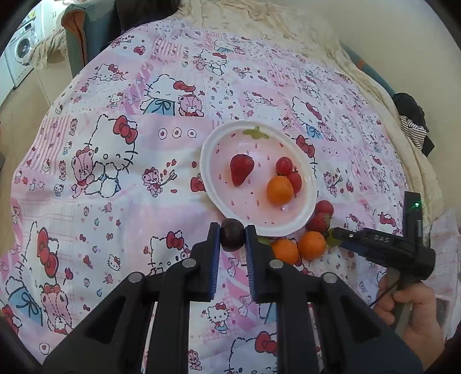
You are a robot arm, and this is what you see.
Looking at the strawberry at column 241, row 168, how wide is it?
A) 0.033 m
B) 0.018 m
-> A
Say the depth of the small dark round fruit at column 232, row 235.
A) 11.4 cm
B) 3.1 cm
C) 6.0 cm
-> A
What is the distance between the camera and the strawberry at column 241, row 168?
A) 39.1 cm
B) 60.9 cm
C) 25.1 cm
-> C
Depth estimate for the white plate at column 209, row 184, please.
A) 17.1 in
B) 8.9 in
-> B
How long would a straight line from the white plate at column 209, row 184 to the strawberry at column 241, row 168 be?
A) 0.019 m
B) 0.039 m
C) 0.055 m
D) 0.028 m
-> C
